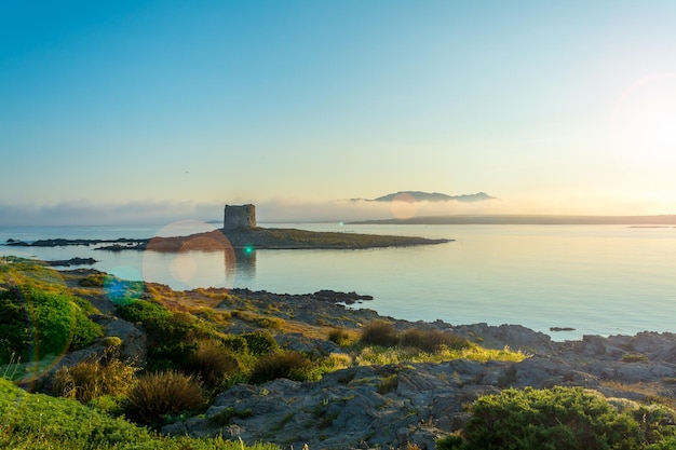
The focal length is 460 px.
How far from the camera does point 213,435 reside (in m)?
8.50

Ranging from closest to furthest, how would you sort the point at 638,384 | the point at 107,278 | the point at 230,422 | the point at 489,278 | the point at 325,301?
the point at 230,422, the point at 638,384, the point at 107,278, the point at 325,301, the point at 489,278

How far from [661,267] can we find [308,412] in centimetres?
8008

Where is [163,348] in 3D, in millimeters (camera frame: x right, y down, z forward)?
(-5386, 3802, 14211)

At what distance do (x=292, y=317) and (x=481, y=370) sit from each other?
21601mm

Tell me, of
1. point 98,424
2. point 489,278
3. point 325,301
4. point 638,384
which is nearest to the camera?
point 98,424

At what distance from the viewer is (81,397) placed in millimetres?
10336

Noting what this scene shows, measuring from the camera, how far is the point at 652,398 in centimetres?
828

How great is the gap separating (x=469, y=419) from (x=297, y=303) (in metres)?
36.0

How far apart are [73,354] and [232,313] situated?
14296 millimetres

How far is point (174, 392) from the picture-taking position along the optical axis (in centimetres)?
1012

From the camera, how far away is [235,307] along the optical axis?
32.6 m

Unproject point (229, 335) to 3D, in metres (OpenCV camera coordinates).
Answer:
(-4.26, 4.32, 18.05)

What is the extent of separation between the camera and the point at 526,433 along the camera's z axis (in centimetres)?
543

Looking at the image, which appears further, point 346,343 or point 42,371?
point 346,343

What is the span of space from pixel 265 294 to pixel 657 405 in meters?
43.1

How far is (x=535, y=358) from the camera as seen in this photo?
11453 millimetres

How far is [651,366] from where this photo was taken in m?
13.0

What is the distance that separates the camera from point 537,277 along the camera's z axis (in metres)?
61.9

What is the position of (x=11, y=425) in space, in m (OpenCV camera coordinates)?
(-5.01, 3.08, 7.06)

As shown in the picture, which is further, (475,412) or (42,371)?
(42,371)

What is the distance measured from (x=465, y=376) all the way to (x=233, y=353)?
24.9 ft

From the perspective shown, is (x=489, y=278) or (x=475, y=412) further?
(x=489, y=278)
